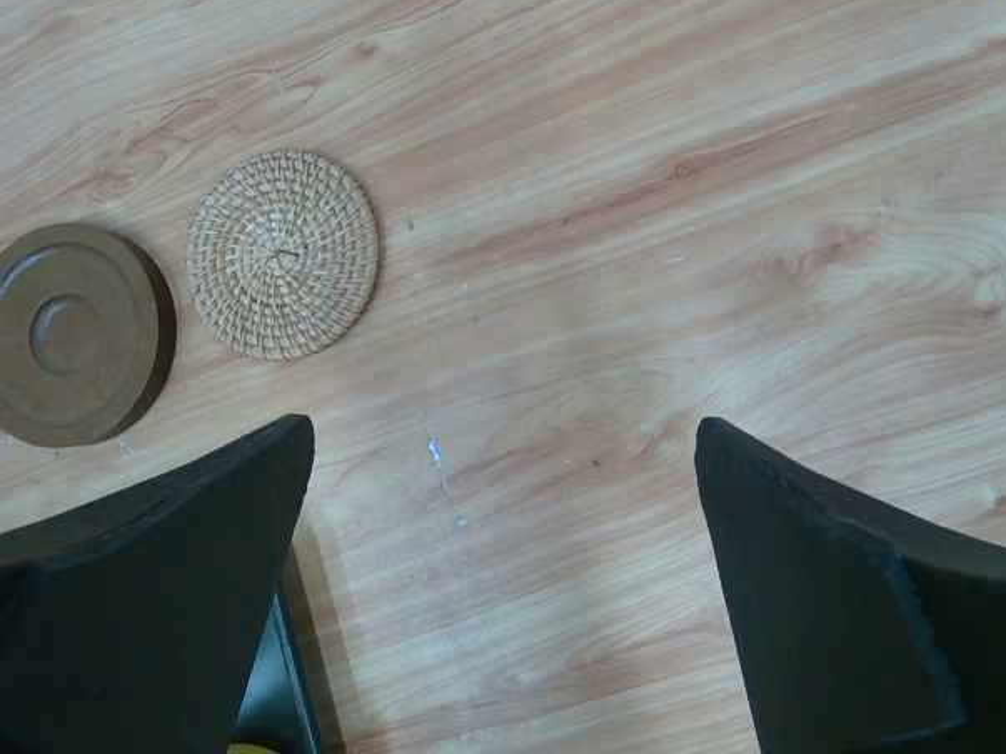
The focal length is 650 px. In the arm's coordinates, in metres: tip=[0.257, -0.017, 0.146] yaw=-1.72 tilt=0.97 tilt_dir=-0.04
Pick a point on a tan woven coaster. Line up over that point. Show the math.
Tan woven coaster: pixel (284, 236)
Going straight down, the gripper lands at: (563, 422)
Offset right in the image ≈ -0.131 m
Offset up in the image ≈ 0.086 m
Image right, in the arm's axes = (cos(yaw), sin(yaw)) = (cos(-1.72), sin(-1.72)) = (-0.149, -0.989)
Image up, in the arm's axes = (-sin(yaw), cos(yaw)) = (0.989, -0.149)
Move = offset right × image right + offset up × image up = -0.131 × (-0.149, -0.989) + 0.086 × (0.989, -0.149) = (0.105, 0.117) m
Goal = tip + move = (0.257, -0.017) + (0.105, 0.117) = (0.362, 0.100) m
Distance to move = √(0.105² + 0.117²) = 0.157 m
Already lined up (within 0.02 m)? 0.157 ≥ 0.02, so no
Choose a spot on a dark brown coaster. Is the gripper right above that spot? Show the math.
Dark brown coaster: pixel (87, 307)
Going straight down, the gripper lands at: (563, 422)
Offset right in the image ≈ -0.234 m
Offset up in the image ≈ 0.055 m
Image right, in the arm's axes = (cos(yaw), sin(yaw)) = (cos(-1.72), sin(-1.72)) = (-0.149, -0.989)
Image up, in the arm's axes = (-sin(yaw), cos(yaw)) = (0.989, -0.149)
Move = offset right × image right + offset up × image up = -0.234 × (-0.149, -0.989) + 0.055 × (0.989, -0.149) = (0.089, 0.223) m
Goal = tip + move = (0.257, -0.017) + (0.089, 0.223) = (0.346, 0.206) m
Distance to move = √(0.089² + 0.223²) = 0.240 m
Lined up (within 0.02 m)? 0.240 ≥ 0.02, so no
